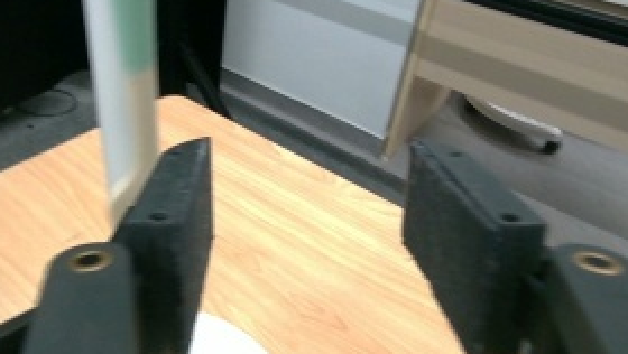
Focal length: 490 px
Say the depth of the utensil at 113,34.
A: 0.289 m
B: 1.106 m
C: 0.148 m
D: 0.566 m
C: 0.148 m
I need to know: is the spot at pixel 357,115 nearer the camera than the spot at pixel 281,283 is?
A: No
B: Yes
A: No
What's the camera depth reading for the spot at pixel 539,348?
A: 0.073 m
B: 0.715 m
C: 0.335 m
D: 0.157 m
A: 0.073 m
